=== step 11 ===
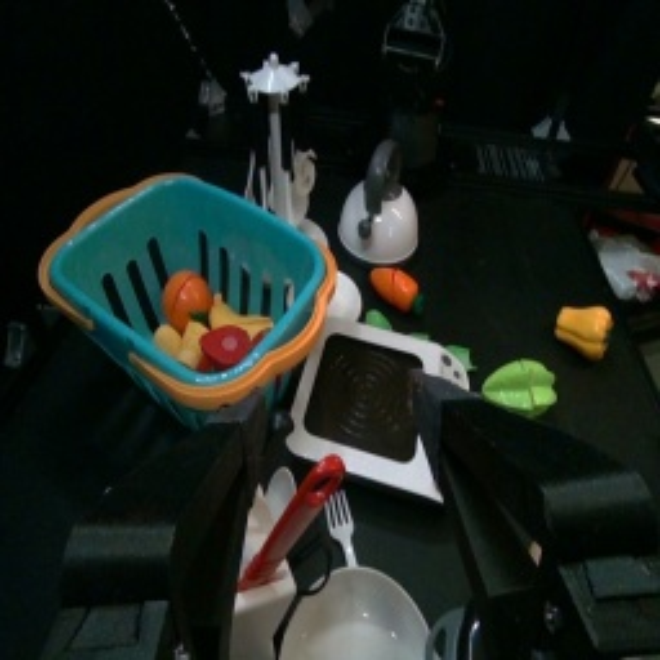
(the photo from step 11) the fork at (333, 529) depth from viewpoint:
38.5 cm
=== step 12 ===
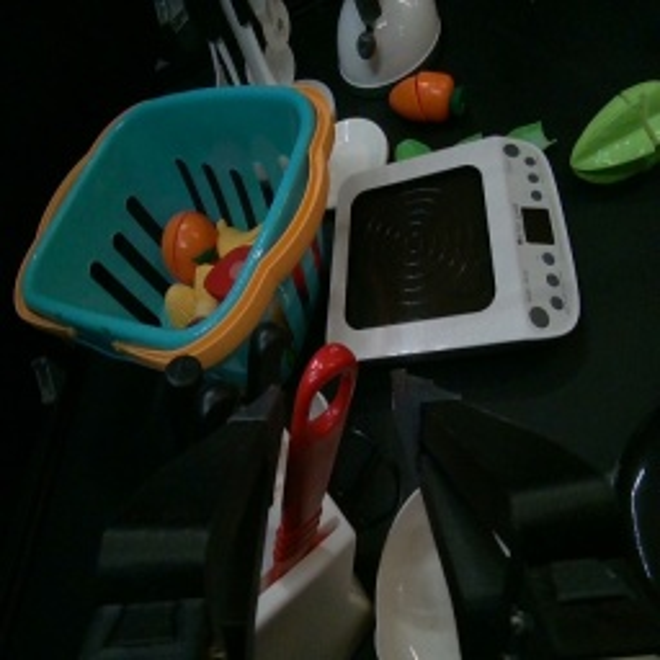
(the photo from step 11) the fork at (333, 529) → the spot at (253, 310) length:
21.4 cm
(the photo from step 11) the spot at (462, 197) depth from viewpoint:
71.6 cm
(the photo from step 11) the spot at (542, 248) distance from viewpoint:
64.1 cm
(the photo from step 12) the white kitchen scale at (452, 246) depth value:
31.6 cm
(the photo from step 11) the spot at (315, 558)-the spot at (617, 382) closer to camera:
the spot at (315, 558)
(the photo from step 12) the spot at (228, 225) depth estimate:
43.2 cm
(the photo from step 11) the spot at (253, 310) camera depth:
48.8 cm
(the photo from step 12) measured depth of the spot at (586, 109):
37.1 cm
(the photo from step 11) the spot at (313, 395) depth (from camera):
42.4 cm
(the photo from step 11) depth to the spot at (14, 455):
41.3 cm
